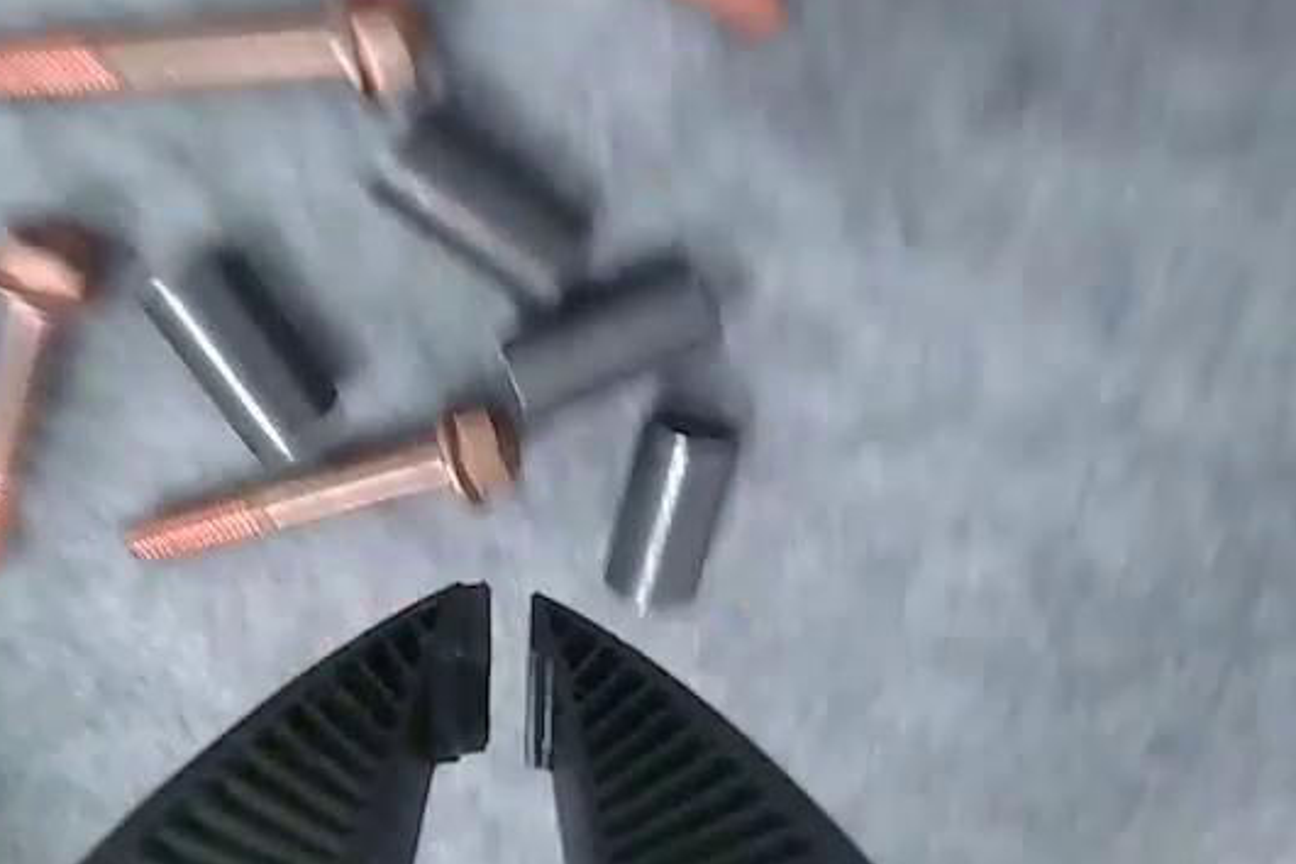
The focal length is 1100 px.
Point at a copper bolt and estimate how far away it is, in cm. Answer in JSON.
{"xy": [469, 455], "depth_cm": 18.8}
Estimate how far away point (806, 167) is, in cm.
18.3
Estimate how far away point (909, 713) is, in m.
0.228
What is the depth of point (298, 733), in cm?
10.5
